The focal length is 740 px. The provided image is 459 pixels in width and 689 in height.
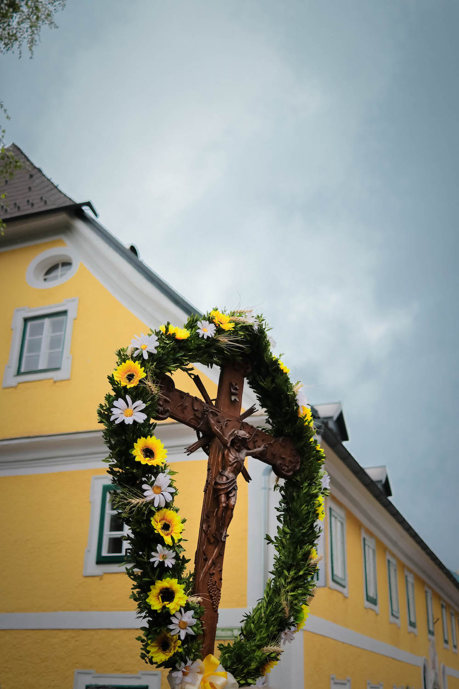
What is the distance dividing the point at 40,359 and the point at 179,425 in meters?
2.98

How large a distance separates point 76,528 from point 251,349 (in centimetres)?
590

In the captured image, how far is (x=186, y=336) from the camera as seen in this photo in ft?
17.5

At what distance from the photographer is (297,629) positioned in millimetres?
5223

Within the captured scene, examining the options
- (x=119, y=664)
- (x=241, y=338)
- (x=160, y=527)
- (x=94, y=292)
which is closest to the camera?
(x=160, y=527)

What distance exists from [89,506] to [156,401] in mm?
6123

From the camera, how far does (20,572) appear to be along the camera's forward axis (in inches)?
419

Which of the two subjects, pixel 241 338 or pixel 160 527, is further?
pixel 241 338

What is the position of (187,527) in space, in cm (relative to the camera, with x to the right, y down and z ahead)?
(-57, 244, 989)

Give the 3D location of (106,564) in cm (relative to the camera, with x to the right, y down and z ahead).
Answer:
(-168, 301, 1014)

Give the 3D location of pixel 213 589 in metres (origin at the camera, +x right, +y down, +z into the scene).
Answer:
(-0.11, 1.60, 4.86)

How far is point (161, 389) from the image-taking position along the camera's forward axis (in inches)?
202

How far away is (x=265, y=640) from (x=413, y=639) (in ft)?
47.3

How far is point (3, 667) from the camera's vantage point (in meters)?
10.2

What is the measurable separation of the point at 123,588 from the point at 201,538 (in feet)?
17.9

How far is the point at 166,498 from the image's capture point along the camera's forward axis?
15.3 ft

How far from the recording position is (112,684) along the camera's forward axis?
9.55 metres

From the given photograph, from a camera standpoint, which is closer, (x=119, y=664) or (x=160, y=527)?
(x=160, y=527)

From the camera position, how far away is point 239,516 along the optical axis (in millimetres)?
9703

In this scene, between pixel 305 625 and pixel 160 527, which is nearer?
pixel 160 527

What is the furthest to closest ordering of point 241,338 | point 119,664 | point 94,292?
point 94,292 > point 119,664 > point 241,338

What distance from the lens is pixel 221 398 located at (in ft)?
18.4

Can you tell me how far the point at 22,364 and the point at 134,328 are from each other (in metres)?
2.05
